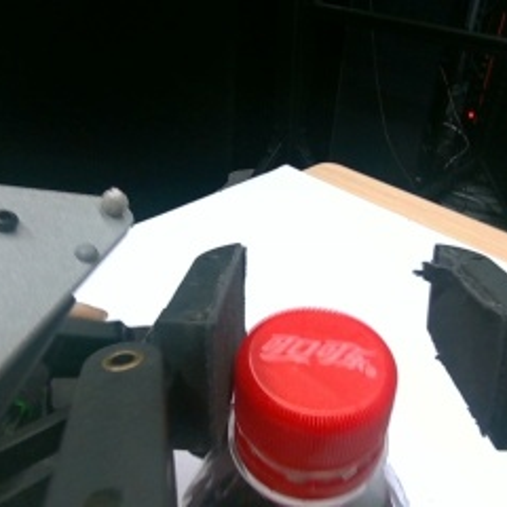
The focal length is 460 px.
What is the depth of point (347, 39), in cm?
143.3
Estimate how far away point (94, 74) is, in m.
1.008
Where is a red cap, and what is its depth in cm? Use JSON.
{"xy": [313, 385], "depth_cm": 8.5}
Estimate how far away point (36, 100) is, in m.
0.935
